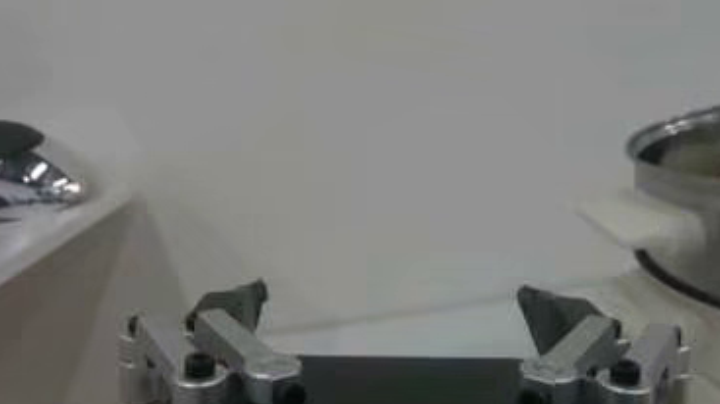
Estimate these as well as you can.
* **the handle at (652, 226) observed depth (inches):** 15
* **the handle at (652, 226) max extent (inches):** 3
